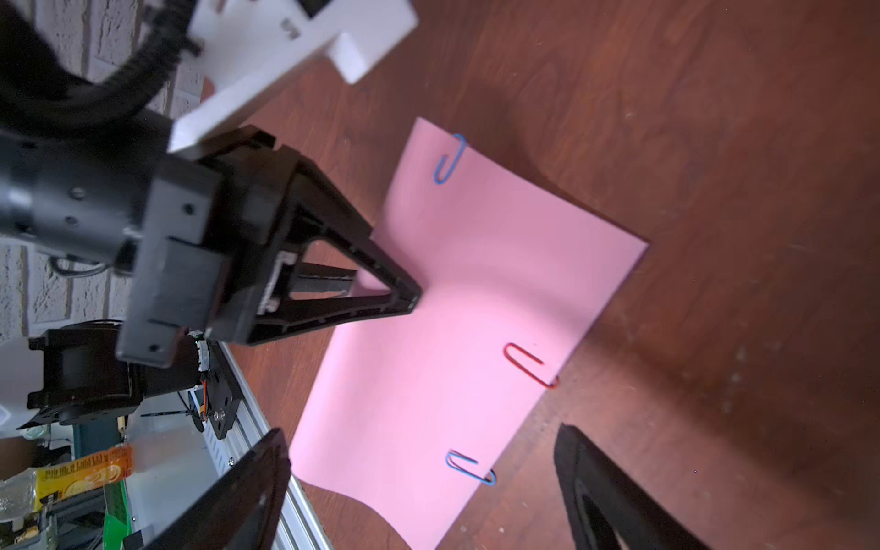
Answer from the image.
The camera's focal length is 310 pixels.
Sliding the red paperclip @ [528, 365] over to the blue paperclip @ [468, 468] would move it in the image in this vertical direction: down.
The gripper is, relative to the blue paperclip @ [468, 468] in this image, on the left.
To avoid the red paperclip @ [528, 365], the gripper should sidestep left.
